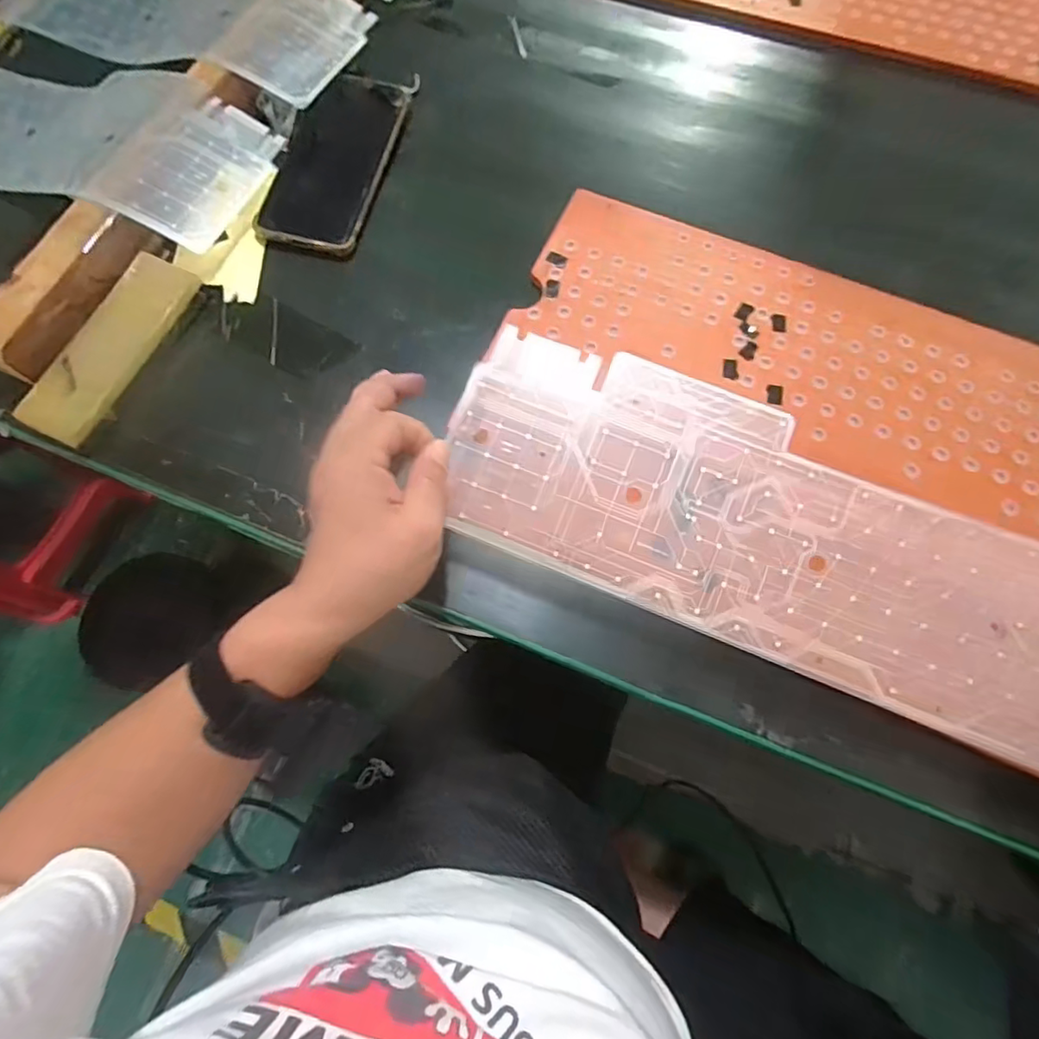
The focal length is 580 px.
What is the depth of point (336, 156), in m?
0.446
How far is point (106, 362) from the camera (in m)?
0.388
